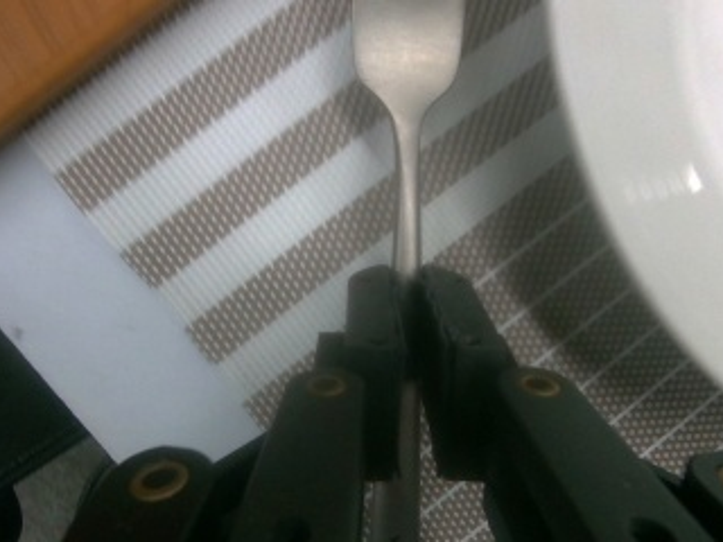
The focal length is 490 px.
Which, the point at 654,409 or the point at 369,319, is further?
the point at 654,409

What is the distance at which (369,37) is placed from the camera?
9.1 centimetres

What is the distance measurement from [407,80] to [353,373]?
5.5cm

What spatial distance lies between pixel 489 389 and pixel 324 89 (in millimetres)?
79

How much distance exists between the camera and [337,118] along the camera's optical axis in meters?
0.117

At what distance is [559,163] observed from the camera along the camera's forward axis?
12.4 cm

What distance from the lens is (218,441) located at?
0.122 m

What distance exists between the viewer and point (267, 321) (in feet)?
0.394

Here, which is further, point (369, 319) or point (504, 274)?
point (504, 274)

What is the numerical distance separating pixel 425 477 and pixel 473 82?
0.319ft

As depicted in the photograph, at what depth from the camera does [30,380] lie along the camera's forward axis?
124mm

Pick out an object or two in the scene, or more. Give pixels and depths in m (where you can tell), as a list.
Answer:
- metal fork (403, 68): 0.092 m
- striped placemat (254, 147): 0.116 m
- white plate (719, 170)

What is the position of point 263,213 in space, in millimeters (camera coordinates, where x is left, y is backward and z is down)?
(24, -118, -14)

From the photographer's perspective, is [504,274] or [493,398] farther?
[504,274]

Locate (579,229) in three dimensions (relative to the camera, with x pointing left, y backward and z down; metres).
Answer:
(-0.056, -0.125, -0.011)

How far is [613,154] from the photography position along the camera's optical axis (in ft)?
0.289

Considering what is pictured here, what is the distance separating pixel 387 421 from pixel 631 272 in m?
0.052

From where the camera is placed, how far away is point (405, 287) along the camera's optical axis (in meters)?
0.094
